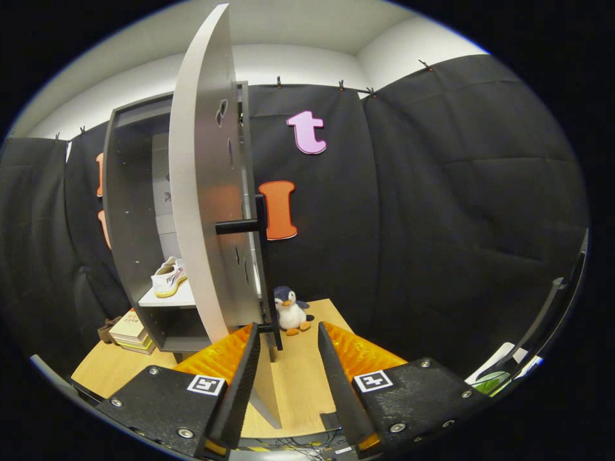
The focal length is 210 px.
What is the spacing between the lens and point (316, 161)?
1.001m

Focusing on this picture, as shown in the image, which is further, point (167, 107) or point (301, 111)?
point (301, 111)

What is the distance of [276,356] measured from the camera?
55.7cm

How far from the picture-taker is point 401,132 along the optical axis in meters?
0.865

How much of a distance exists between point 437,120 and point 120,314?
203.9cm

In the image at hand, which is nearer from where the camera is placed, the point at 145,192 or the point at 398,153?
the point at 145,192

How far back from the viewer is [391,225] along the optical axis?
1.043 meters

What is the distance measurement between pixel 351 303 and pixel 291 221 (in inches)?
25.36

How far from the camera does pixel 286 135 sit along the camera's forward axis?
95.4 centimetres

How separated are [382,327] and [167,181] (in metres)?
1.413

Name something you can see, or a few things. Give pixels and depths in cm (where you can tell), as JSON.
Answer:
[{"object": "wooden counter", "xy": [303, 378], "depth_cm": 45.6}, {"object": "black cloth wall", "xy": [444, 224], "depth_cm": 75.5}, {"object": "dark bar handle", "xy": [239, 225]}, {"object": "inner shelf", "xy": [166, 298], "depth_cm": 42.7}, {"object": "small plush penguin", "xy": [291, 310], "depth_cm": 73.1}, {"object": "grey shoe cabinet", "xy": [123, 211], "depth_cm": 39.4}]

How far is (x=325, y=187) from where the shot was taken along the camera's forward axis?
1.027 m

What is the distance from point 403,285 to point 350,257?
343 mm

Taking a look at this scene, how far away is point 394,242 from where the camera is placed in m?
1.036

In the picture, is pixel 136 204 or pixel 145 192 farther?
pixel 145 192

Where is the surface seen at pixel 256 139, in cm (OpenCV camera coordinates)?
(-23.8, -52.2, 92.6)

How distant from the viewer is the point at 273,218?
39.36 inches

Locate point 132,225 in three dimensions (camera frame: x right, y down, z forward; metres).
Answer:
(-0.485, -0.022, 0.436)
